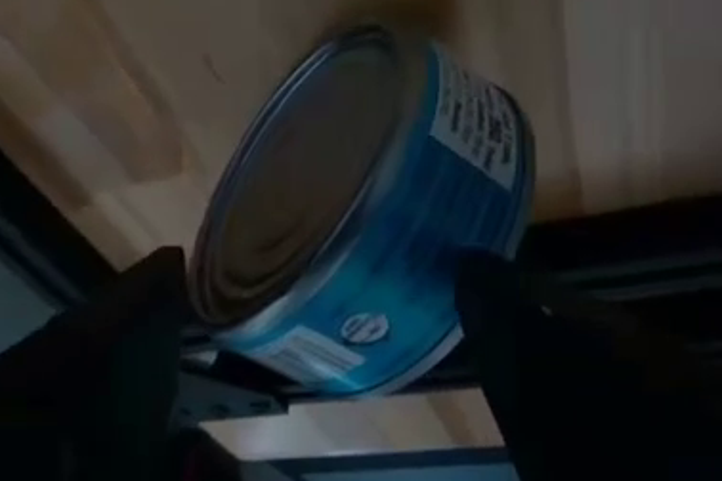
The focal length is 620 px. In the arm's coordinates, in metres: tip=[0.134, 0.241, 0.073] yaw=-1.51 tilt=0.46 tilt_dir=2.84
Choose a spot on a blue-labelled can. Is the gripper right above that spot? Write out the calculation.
Blue-labelled can: at (361, 210)
Spot straight below the gripper: (332, 272)
Offset right in the picture ≈ 0.004 m
Offset up in the picture ≈ 0.014 m
Picture right, in the arm's axes = (cos(yaw), sin(yaw)) = (cos(-1.51), sin(-1.51)) = (0.061, -0.998)
Picture up, in the arm's axes = (-sin(yaw), cos(yaw)) = (0.998, 0.061)
Move = offset right · picture right + offset up · picture up = 0.004 · (0.061, -0.998) + 0.014 · (0.998, 0.061) = (0.014, -0.003) m
Target = tip + move = (0.134, 0.241) + (0.014, -0.003) = (0.148, 0.238) m
Length of the move = √(0.014² + (-0.003)²) = 0.014 m
Lined up (within 0.02 m)? 0.014 < 0.02, so yes
